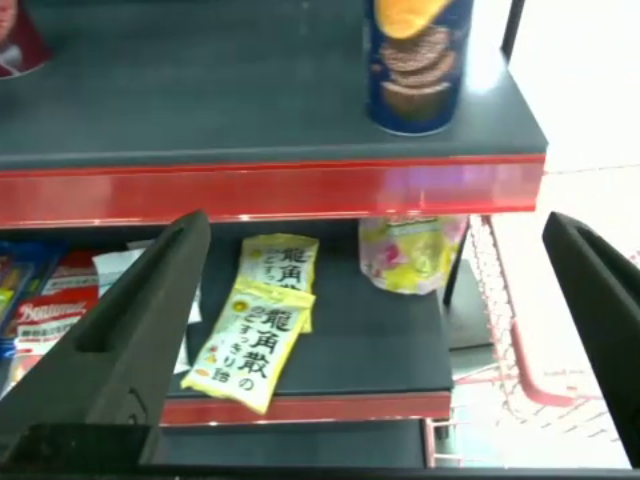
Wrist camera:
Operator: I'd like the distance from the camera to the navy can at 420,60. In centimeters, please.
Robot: Estimated at 26.2 cm.
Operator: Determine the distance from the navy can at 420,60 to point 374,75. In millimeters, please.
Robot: Around 33 mm, point to point.
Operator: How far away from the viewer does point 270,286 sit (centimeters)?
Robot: Roughly 71.5 cm.
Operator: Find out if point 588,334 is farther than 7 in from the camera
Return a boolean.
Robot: false
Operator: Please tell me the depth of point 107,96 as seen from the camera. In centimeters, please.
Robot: Close to 36.5 cm.
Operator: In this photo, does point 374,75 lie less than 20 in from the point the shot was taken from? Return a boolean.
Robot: true
